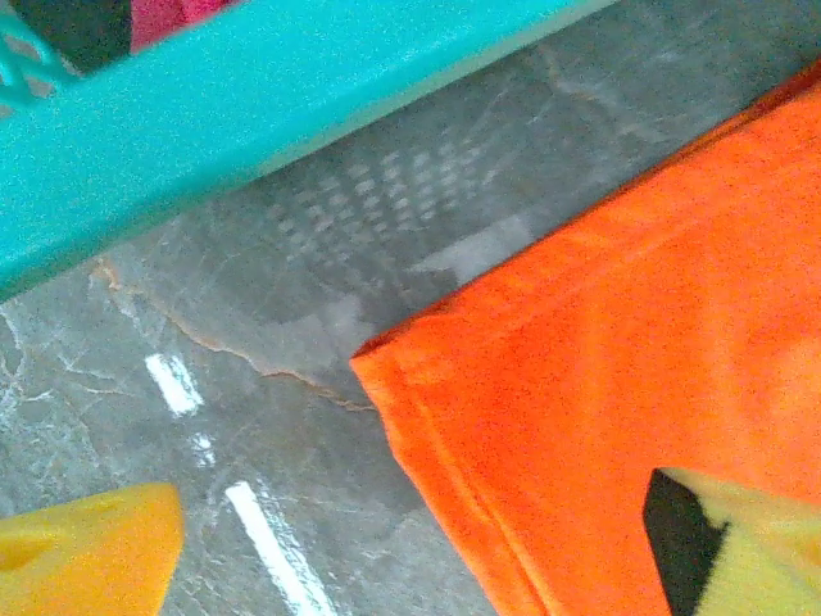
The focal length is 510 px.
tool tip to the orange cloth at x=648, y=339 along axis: 2.3 in
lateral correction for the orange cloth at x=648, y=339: 2.7 in right
